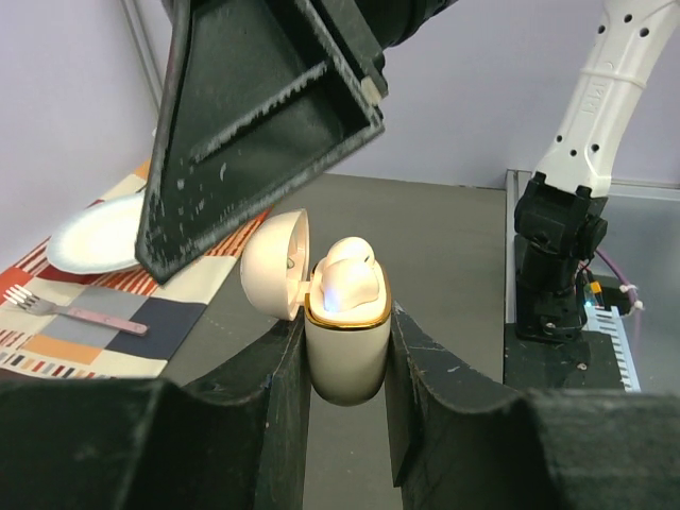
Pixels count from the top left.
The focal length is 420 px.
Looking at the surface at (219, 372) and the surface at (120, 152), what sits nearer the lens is the surface at (219, 372).
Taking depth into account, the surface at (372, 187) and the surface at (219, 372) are 69 centimetres apart.
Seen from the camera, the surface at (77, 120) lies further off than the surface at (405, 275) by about 16 centimetres.
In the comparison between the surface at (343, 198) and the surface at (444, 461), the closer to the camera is the surface at (444, 461).
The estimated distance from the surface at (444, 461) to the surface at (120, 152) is 92 centimetres.
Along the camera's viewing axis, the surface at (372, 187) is 76 centimetres out.
